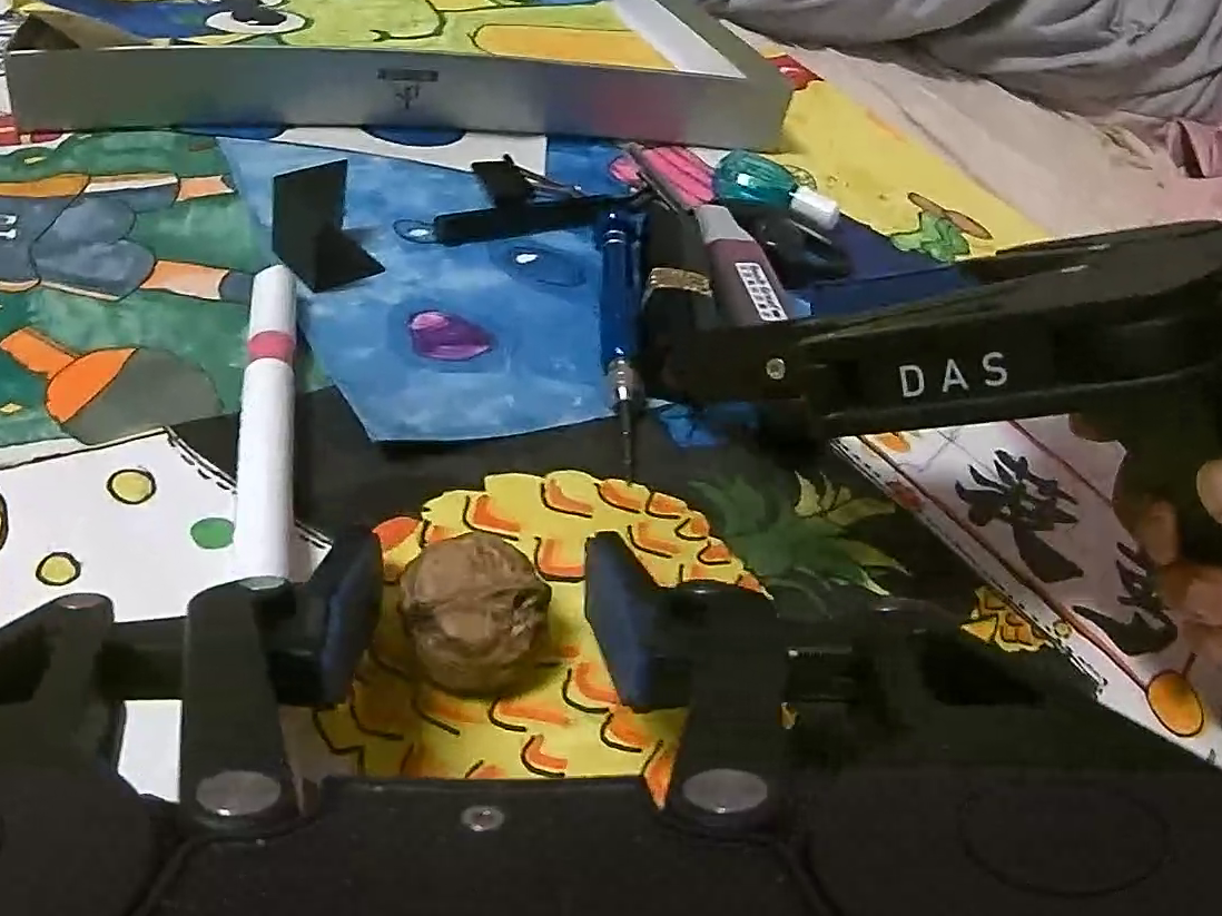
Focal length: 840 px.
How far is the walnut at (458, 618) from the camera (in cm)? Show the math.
Real size ~ 2.6 cm
Opposite edges: (403, 631), (550, 599)
Size in pixels = sqrt((550 - 403)**2 + (631 - 599)**2) = 150 px
Distance = focal length * real size / size in pixels = 840 * 2.6 / 150 = 14.6 cm
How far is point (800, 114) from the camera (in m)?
0.43
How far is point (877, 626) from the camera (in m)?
0.09
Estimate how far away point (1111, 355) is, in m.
0.11
